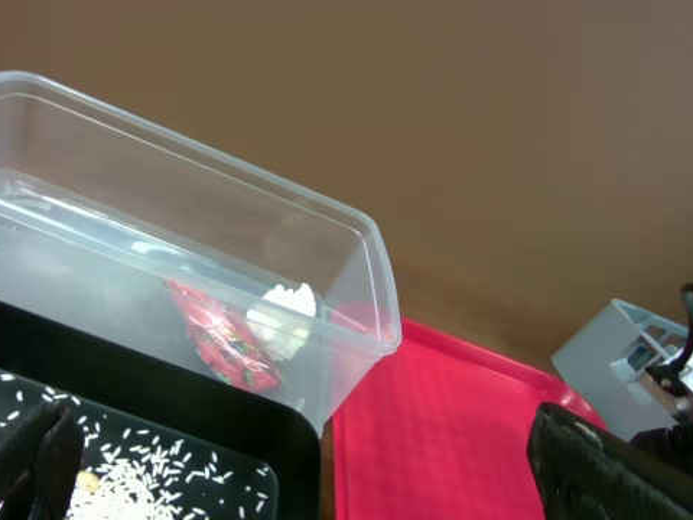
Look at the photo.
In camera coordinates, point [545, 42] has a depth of 55 centimeters.
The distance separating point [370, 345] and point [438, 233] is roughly 43 centimeters.
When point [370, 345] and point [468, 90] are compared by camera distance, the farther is point [468, 90].
